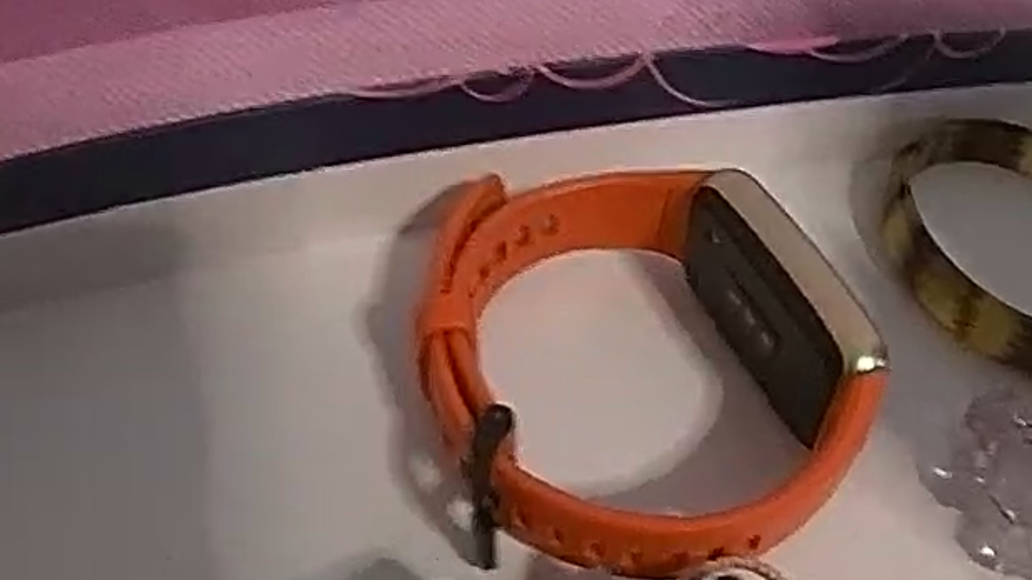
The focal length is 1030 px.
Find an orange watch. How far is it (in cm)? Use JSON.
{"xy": [761, 282], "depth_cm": 15.1}
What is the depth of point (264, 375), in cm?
15.1
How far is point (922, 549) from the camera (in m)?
0.146
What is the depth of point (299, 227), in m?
0.162
